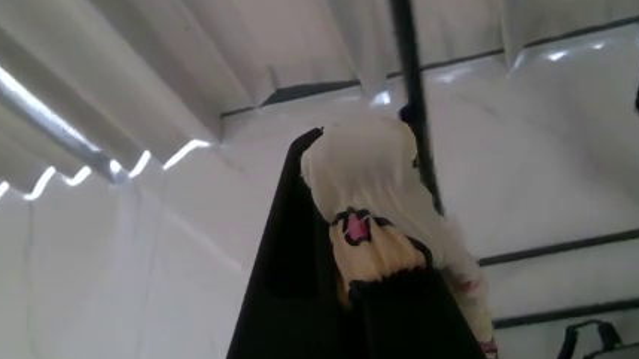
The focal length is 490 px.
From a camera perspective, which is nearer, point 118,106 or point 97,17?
point 97,17

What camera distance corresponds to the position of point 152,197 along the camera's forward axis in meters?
1.542

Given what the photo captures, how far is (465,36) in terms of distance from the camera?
4.600 feet

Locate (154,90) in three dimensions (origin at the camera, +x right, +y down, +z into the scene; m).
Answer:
(-0.471, -0.254, 1.336)

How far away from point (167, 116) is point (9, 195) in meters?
0.763

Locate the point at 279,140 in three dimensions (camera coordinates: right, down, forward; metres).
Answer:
(-0.128, -0.123, 1.521)

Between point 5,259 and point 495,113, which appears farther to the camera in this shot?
point 5,259

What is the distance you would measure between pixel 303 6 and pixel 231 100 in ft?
1.396

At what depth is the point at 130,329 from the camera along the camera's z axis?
1.341 metres

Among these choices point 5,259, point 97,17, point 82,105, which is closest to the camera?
point 97,17

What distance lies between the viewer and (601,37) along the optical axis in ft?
4.522

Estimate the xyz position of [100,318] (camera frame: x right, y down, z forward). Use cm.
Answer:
(-63.9, 40.5, 138.1)

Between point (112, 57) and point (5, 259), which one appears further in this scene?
point (5, 259)

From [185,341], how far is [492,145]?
0.976m

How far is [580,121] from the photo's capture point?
1.289m

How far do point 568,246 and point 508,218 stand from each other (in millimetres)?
141

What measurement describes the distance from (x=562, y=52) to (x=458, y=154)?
430 mm

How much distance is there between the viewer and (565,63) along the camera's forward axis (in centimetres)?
138.0

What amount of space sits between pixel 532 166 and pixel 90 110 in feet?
4.046

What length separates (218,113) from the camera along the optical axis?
158.4cm

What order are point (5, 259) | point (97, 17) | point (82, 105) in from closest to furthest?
point (97, 17)
point (82, 105)
point (5, 259)

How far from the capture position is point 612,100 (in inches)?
50.82

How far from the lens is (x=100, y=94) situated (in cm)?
131.9
